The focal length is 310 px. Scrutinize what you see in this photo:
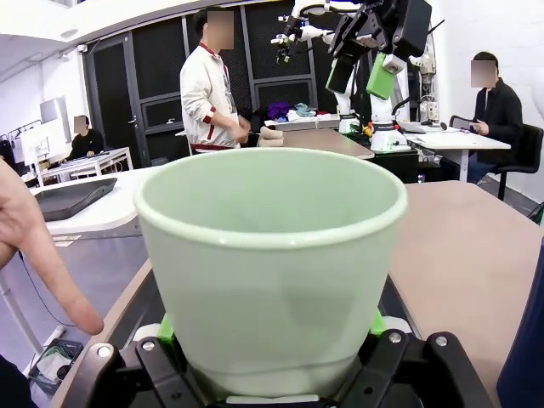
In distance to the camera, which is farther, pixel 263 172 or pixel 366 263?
pixel 263 172

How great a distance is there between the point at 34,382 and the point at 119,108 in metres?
4.428

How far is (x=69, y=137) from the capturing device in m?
4.087

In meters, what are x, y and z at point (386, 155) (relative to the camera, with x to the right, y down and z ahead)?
(0.587, -0.280, 1.476)

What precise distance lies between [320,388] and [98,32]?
562.0 centimetres

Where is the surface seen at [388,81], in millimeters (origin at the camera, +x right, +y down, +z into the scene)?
(103, -114, 242)

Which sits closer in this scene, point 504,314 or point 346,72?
point 504,314

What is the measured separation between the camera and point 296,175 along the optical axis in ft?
0.465

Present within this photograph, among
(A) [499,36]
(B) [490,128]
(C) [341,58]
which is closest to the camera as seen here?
(C) [341,58]

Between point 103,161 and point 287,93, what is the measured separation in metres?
2.680

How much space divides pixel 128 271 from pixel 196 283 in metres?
2.371

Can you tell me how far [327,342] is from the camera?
0.079 metres

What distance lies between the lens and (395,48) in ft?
0.716

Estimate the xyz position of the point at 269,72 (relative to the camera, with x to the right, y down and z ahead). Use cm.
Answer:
(-1.7, -197.4, 412.5)

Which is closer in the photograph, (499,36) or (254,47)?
(499,36)

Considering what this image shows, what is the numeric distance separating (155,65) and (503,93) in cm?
456.2

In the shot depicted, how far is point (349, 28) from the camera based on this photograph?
29.3 centimetres

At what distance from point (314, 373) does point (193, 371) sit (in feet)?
0.142

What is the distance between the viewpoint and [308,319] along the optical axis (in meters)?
0.072

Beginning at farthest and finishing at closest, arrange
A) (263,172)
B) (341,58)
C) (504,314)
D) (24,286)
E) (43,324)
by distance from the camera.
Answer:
(24,286)
(43,324)
(341,58)
(504,314)
(263,172)

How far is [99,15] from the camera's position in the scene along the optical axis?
3.682 meters

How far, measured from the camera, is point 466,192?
1.674 feet

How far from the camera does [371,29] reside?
24.8cm
